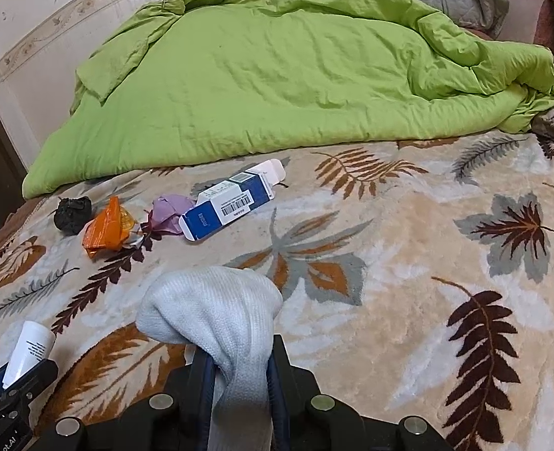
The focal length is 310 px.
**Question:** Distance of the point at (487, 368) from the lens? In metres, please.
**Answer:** 0.155 m

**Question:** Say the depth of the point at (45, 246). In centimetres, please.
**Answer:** 42.0 cm

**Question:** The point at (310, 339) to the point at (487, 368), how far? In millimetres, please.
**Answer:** 133 mm

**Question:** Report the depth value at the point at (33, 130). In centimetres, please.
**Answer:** 93.0 cm

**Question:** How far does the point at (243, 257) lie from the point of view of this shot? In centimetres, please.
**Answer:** 30.7 cm

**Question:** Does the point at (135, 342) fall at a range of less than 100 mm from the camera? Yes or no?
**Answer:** no

